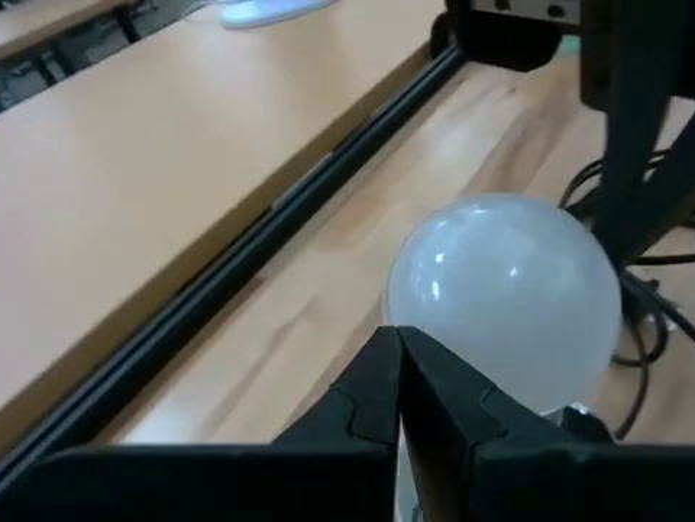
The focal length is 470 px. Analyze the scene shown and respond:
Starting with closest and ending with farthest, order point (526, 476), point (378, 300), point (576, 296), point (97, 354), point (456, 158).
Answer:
point (526, 476) < point (576, 296) < point (378, 300) < point (97, 354) < point (456, 158)

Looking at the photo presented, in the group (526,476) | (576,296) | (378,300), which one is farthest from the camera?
(378,300)

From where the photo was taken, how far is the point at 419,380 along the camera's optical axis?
0.083 meters

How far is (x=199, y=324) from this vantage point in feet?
1.073

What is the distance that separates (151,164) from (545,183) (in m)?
0.420

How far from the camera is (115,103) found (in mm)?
739

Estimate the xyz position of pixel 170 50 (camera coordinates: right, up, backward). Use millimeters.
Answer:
(-338, 402, -899)

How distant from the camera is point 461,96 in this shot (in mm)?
483

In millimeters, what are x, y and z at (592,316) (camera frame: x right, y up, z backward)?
(59, -13, -111)

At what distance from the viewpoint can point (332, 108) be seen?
0.525 metres

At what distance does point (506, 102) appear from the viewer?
0.452m

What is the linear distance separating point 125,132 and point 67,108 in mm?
246

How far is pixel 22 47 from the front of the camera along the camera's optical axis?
4.107 feet

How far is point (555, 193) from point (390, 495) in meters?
0.344

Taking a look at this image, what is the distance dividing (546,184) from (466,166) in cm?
6.9

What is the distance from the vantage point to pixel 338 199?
15.88 inches

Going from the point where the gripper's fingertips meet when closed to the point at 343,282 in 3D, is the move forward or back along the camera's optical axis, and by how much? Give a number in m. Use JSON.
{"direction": "forward", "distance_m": 0.218}

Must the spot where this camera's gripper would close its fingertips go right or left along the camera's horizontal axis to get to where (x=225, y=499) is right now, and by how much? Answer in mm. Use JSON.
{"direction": "left", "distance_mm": 22}

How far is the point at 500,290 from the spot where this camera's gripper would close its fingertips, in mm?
27

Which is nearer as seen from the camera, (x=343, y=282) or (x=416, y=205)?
(x=343, y=282)

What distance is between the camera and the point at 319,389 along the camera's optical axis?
268mm

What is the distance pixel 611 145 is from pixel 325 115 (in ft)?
1.396

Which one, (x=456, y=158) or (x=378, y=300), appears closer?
(x=378, y=300)

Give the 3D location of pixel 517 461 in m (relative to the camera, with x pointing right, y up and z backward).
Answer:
(0.018, -0.021, -0.048)

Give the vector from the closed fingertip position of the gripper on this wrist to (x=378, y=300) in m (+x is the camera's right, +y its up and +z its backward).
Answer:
(0.008, -0.006, -0.197)

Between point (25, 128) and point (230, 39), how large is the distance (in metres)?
0.371

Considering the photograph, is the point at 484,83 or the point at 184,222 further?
the point at 484,83
